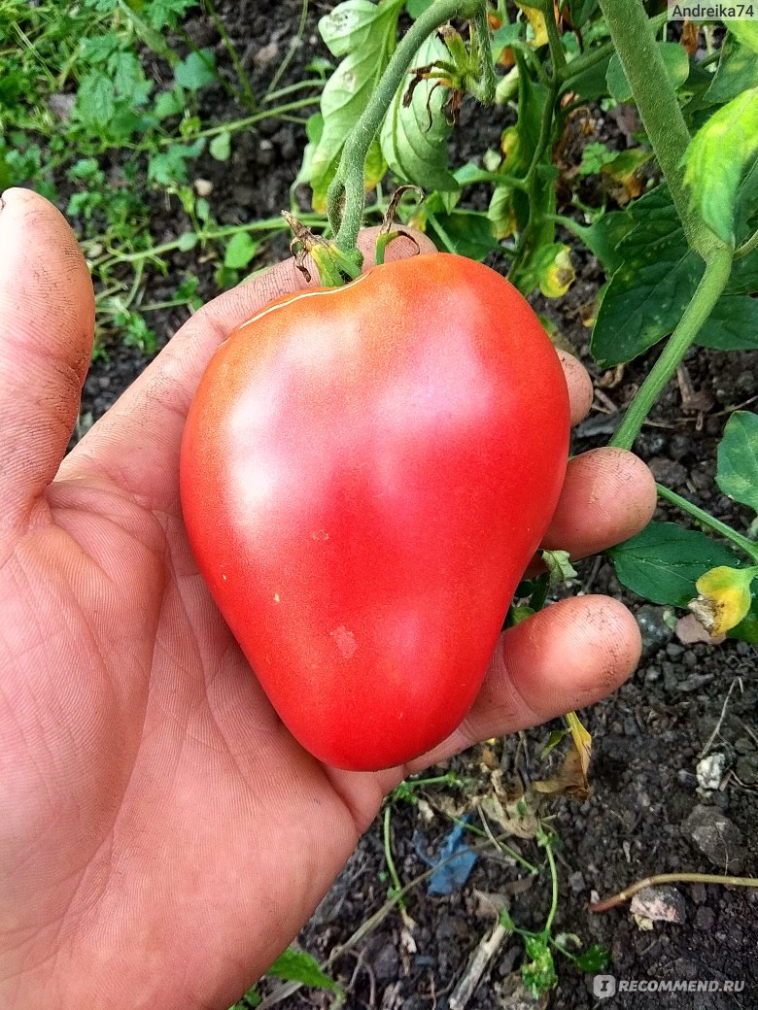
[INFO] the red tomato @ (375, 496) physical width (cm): 8
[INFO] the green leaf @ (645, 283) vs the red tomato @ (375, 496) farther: green leaf
